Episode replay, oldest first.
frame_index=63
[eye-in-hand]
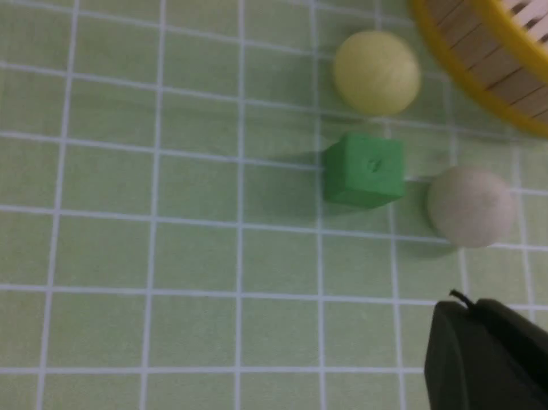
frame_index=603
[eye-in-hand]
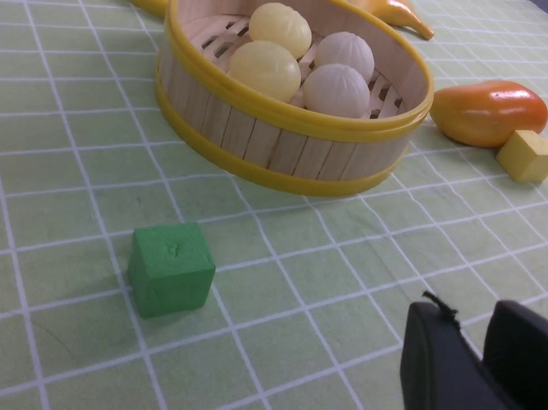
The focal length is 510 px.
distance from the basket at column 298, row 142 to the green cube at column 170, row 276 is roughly 14.0 centimeters
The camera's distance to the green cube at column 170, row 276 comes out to 25.2 centimeters.
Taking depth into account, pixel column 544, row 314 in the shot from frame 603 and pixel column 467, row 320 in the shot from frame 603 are 6.9 centimeters apart.
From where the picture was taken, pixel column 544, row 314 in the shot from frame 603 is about 36.7 centimeters away.
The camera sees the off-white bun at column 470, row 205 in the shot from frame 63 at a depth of 34.1 centimeters.
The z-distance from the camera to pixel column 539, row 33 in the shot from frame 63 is 36.6 centimeters.
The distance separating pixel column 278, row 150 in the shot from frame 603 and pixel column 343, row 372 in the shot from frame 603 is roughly 15.2 centimeters.
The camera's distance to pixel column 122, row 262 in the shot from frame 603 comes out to 28.9 centimeters.
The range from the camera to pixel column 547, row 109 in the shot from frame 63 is 33.5 centimeters.
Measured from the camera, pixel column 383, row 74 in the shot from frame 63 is 32.0 centimeters away.
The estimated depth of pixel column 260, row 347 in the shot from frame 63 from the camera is 28.8 centimeters.
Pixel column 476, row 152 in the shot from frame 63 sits 38.0 centimeters from the camera.
